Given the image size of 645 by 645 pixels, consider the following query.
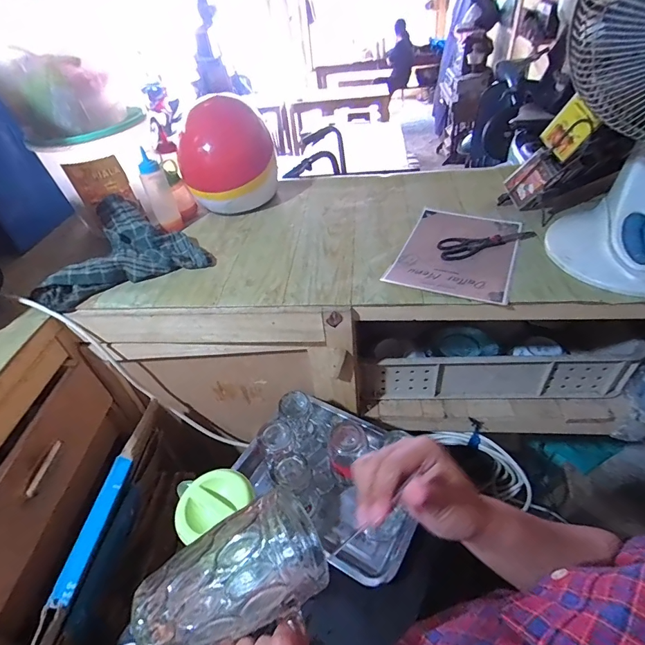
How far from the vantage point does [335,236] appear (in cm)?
87.1

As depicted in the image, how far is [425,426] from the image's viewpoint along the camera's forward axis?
926 millimetres

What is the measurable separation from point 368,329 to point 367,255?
7.94 inches

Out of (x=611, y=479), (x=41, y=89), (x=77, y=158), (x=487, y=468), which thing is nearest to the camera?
(x=41, y=89)

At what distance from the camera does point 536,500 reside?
126.7cm

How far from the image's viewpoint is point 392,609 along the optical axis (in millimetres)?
625

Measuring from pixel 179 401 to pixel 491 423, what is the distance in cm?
73.9

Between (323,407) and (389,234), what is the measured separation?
405 millimetres

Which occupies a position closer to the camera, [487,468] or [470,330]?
[470,330]

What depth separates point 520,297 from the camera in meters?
0.664

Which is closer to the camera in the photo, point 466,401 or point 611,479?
point 466,401

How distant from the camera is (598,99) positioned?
0.595 metres

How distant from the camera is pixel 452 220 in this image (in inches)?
34.30

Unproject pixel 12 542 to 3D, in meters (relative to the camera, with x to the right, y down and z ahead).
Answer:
(-0.493, 0.351, 0.617)

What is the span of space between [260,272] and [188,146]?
37.5 cm

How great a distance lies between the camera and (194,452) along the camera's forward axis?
110.6 centimetres

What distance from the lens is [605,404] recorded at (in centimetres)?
88.2

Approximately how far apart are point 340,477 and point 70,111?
0.906m

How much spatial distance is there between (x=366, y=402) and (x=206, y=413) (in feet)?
1.311

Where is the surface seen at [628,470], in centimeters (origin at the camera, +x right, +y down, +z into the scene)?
(103.8, 50.1, 131.4)

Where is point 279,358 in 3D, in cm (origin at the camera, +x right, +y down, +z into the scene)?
(-9.1, 7.6, 82.9)

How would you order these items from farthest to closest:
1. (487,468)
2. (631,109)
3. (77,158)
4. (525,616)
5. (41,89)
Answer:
(487,468)
(77,158)
(41,89)
(631,109)
(525,616)
